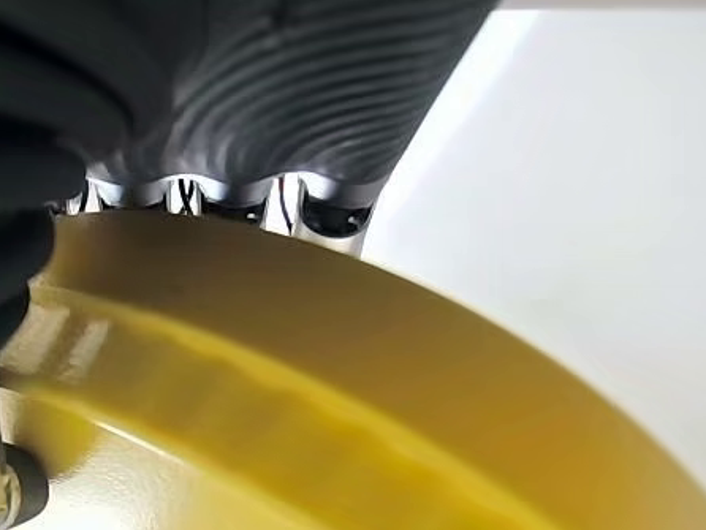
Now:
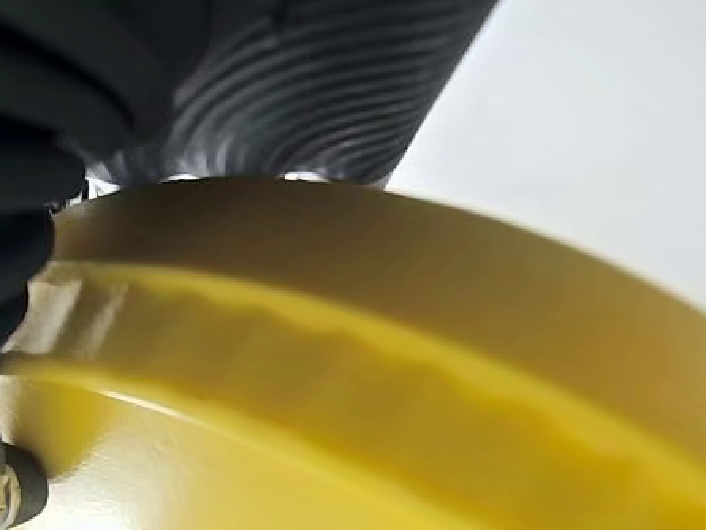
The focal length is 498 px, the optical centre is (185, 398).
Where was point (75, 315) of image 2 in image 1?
moved
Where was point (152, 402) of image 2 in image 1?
moved
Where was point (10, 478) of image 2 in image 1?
on the gripper
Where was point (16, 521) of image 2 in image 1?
on the gripper
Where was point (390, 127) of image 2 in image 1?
on the gripper
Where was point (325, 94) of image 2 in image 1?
on the gripper
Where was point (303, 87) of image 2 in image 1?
on the gripper
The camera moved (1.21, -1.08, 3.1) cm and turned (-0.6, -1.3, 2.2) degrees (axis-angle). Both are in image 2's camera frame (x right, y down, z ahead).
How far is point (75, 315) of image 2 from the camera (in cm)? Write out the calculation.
Same point in image 1: it moved, so can't triangulate
Depth by eye ≈ 7.6 cm
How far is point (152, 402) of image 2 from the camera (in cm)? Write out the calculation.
Same point in image 1: it moved, so can't triangulate
Depth by eye ≈ 6.5 cm
